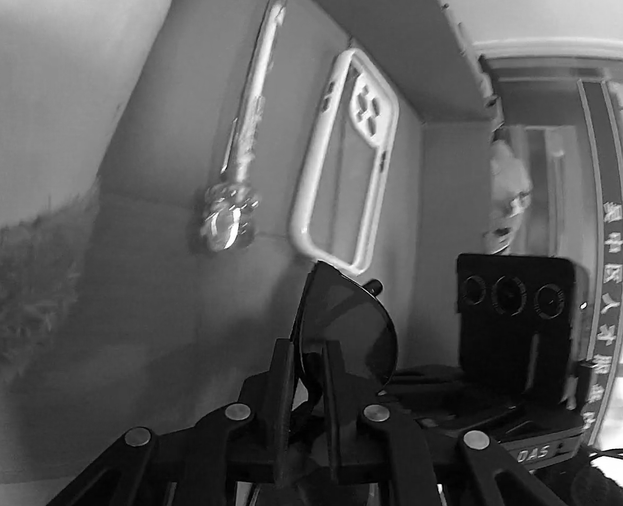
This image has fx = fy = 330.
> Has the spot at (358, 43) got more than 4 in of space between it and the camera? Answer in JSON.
{"answer": true}
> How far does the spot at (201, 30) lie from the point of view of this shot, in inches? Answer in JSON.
{"answer_in": 4.6}
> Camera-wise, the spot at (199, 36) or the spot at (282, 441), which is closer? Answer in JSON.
{"answer": "spot at (282, 441)"}
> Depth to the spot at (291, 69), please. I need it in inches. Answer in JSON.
{"answer_in": 6.5}
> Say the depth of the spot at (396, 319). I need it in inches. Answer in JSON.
{"answer_in": 11.9}
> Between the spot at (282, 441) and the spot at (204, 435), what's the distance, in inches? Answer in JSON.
{"answer_in": 0.8}
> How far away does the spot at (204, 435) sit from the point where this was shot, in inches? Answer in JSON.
{"answer_in": 2.6}
